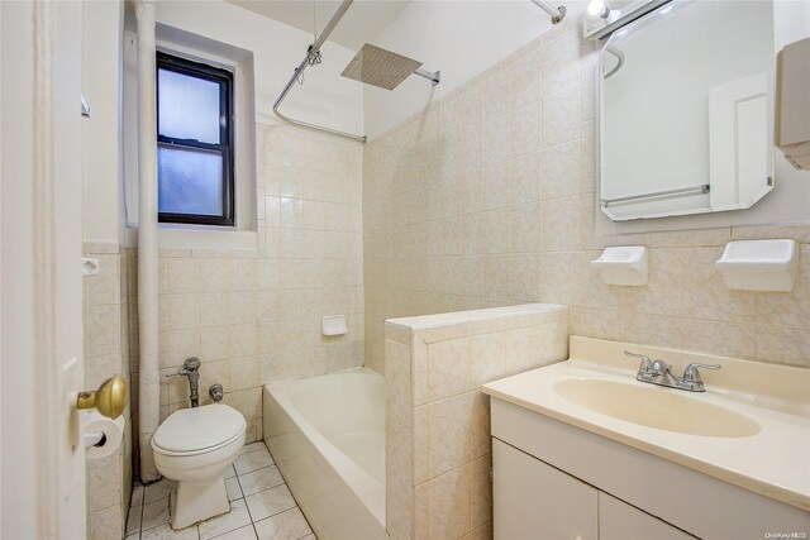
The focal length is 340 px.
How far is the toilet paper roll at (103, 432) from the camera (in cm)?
55.8
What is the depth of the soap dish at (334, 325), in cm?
256.6
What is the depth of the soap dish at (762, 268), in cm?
89.6
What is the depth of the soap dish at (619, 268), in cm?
117.4
